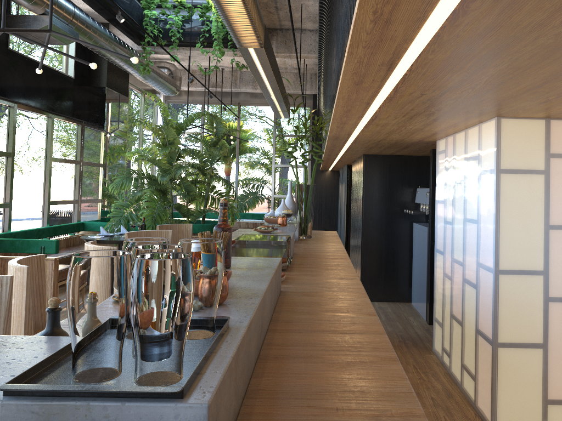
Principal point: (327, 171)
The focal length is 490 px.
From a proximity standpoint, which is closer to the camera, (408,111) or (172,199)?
(408,111)

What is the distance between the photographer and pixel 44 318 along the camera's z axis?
272 centimetres

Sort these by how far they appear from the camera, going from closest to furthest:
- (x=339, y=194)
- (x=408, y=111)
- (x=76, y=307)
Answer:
(x=76, y=307) → (x=408, y=111) → (x=339, y=194)

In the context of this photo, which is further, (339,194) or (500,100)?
(339,194)

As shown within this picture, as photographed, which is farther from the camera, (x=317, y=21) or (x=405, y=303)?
(x=317, y=21)

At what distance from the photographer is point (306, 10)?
7.96 m

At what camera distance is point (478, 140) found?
11.5 feet

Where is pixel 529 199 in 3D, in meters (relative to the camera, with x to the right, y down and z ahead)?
(1.31, 0.18, 3.16)

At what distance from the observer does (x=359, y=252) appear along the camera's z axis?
6.94 metres

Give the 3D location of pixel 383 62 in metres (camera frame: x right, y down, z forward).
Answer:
(0.22, -0.43, 1.89)

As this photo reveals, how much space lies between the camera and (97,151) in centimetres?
874

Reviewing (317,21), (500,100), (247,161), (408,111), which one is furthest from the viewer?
(247,161)

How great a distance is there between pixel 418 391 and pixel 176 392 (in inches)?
134

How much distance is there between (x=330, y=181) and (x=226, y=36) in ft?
17.7

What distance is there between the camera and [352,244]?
8203mm

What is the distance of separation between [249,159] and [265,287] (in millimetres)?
11629

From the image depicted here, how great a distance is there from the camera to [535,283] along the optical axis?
3139 millimetres

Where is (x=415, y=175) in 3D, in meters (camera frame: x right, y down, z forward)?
(1.22, 0.06, 6.75)

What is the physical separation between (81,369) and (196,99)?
1277cm

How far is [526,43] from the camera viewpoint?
5.29ft

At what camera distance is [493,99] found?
2.59 meters

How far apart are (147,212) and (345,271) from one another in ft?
20.6

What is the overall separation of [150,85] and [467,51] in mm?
9074
